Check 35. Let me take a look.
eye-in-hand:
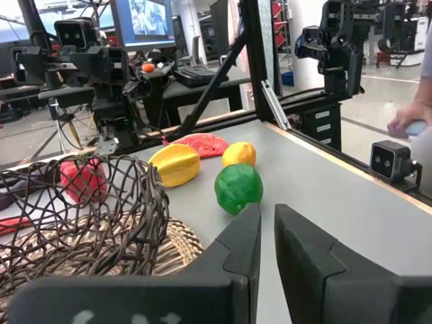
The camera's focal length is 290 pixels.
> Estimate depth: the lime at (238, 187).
33.7 centimeters
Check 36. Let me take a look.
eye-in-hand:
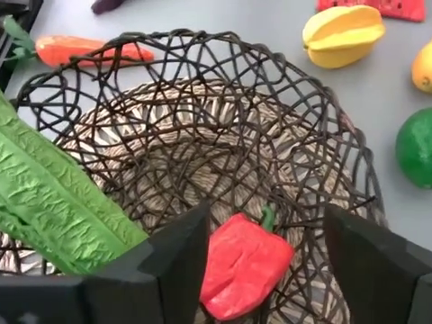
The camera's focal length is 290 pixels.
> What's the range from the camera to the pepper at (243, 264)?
21.8 centimeters
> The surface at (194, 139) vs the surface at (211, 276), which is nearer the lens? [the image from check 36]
the surface at (211, 276)
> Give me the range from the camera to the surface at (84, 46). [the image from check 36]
39.5 centimeters
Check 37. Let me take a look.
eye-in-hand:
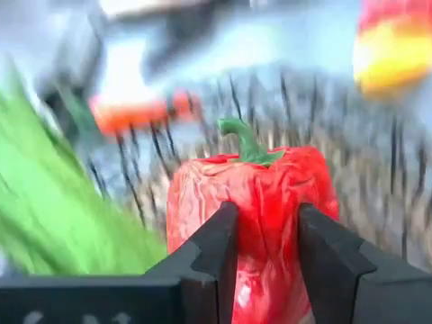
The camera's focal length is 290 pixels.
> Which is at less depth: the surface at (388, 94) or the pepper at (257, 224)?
the pepper at (257, 224)
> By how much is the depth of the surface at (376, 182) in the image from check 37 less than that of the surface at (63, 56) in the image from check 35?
23.7 centimeters
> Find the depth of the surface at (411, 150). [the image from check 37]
29.7 centimeters
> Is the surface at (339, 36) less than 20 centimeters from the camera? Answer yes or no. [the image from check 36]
no
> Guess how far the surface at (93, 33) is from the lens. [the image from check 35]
50.0 centimeters
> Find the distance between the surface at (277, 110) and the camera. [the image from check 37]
37.3 centimeters
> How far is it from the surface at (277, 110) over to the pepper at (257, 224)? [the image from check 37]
29.2 centimeters
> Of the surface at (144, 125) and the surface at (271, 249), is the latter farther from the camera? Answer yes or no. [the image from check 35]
no
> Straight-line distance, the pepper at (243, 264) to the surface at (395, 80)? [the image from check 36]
30.1 centimeters
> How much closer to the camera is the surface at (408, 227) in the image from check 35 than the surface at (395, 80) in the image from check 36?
8.2 centimeters
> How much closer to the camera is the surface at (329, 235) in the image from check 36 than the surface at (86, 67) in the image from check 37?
42.6 centimeters
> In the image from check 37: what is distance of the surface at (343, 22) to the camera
42.3 centimeters
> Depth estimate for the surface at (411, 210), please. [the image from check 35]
28.3 centimeters
